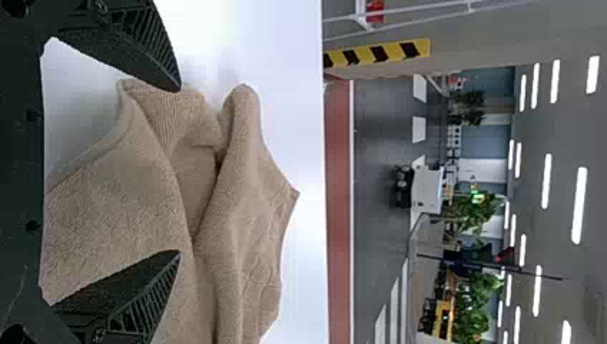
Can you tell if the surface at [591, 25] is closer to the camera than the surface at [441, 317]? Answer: yep
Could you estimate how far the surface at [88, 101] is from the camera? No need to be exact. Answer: ~0.2m
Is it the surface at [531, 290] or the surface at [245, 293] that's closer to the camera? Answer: the surface at [245, 293]
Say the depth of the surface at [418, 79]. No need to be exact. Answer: ~6.6m
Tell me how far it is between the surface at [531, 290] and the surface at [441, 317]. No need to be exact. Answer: ~2.1m
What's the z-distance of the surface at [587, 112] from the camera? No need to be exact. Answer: ~4.9m
